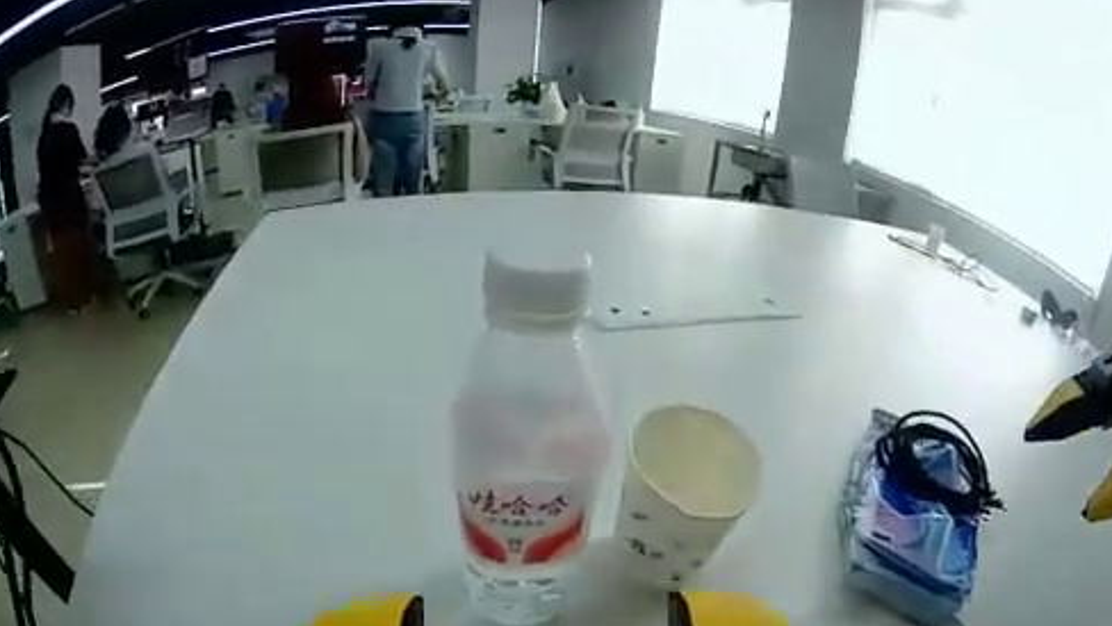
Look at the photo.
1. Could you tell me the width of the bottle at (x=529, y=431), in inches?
My estimate is 1.9 inches.
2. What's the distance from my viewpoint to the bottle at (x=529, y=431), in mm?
143 millimetres, roughly.
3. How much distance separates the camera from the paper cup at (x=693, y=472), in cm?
24.3 centimetres, roughly.
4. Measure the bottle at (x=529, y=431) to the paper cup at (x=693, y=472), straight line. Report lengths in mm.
The distance is about 133 millimetres.
